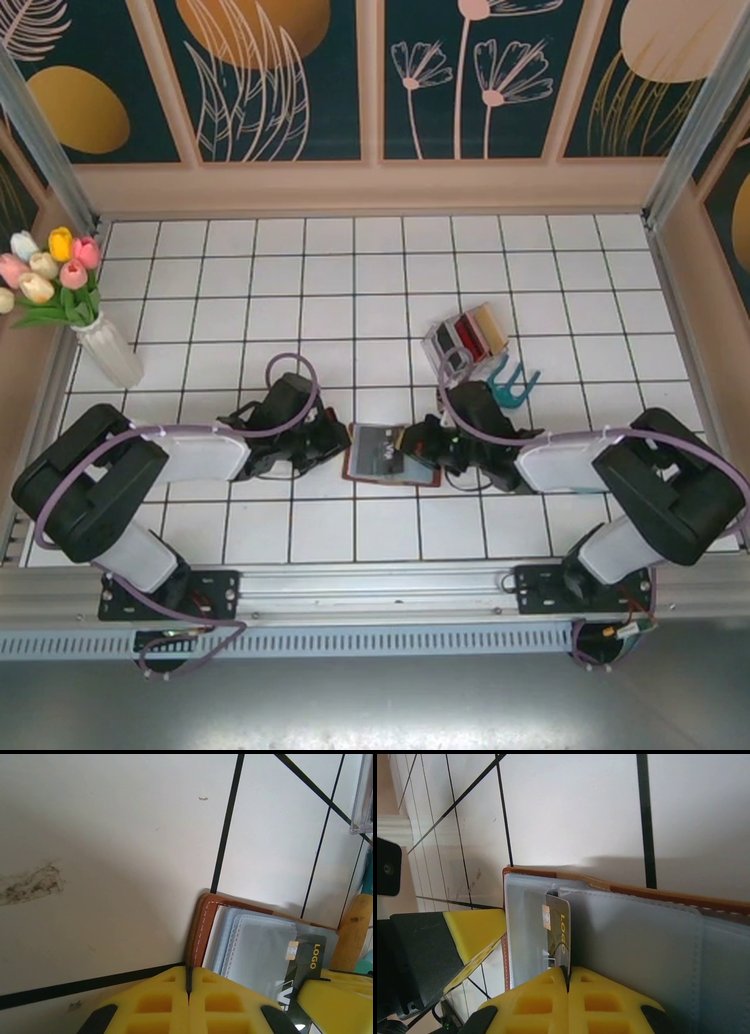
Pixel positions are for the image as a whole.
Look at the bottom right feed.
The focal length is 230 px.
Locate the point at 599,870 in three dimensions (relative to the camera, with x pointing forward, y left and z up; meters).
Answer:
(0.097, -0.015, 0.011)

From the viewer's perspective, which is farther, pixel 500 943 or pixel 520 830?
pixel 500 943

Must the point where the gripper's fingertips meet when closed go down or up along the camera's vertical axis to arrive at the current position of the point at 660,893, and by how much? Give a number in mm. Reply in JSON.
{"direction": "up", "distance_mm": 35}

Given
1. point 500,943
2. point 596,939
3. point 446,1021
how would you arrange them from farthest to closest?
point 446,1021, point 500,943, point 596,939

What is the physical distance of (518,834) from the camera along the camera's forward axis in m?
0.141

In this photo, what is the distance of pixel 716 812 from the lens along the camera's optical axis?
0.061m

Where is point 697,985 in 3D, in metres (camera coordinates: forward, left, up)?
(0.069, -0.041, -0.027)

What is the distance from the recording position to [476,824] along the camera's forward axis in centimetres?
18.9

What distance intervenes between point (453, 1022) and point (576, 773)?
0.443 m

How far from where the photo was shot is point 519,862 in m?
0.147

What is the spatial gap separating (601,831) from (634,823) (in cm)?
1.5

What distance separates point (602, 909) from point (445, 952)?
3.99 inches

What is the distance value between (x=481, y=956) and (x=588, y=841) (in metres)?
0.111

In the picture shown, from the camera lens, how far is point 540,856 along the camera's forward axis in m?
0.128

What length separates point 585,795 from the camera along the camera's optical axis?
0.314 feet

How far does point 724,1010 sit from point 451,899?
29.7 centimetres

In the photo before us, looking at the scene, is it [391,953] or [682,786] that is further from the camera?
[391,953]

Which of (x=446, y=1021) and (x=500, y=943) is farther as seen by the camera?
(x=446, y=1021)

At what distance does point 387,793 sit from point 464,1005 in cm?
52.3

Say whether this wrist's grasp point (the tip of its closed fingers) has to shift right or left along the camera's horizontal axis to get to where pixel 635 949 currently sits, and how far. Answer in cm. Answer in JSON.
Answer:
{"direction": "right", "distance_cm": 2.4}

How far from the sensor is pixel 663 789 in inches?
2.80

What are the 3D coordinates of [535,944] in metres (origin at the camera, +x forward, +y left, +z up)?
(0.135, 0.016, -0.028)

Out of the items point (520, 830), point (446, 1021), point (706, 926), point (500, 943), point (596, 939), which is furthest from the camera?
point (446, 1021)

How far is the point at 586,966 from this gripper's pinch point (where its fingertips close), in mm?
14

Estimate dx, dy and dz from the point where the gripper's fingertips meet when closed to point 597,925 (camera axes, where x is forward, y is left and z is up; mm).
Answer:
(2, -12, 22)

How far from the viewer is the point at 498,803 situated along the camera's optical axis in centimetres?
15.5

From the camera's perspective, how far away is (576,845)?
10.5 centimetres
